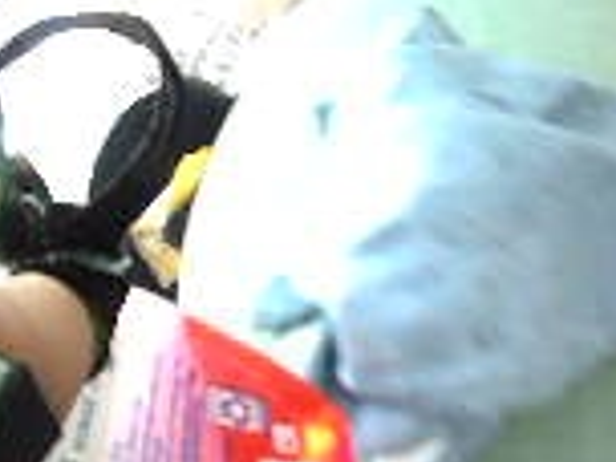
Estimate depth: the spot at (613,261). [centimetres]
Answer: Roughly 9.8 centimetres.
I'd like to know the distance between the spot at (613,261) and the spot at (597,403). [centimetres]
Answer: My estimate is 7.3 centimetres.
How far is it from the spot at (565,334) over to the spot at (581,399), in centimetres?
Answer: roughly 5.0 centimetres
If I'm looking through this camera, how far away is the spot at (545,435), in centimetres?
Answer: The depth is 11.5 centimetres.
